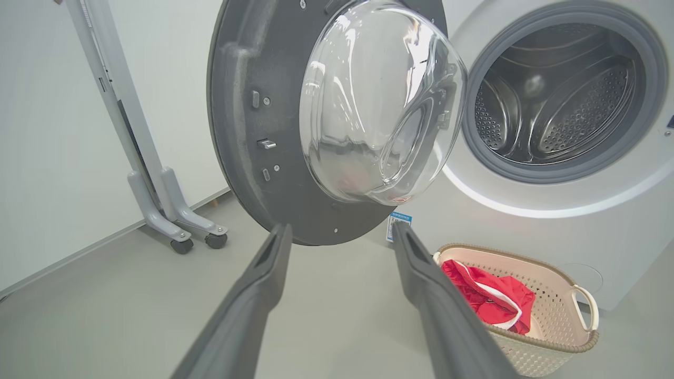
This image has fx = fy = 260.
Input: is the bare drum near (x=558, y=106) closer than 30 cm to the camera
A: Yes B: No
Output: B
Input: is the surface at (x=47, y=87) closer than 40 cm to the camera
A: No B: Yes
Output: A
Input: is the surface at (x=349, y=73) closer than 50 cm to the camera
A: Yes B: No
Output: A
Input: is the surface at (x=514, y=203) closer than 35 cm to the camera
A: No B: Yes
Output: A
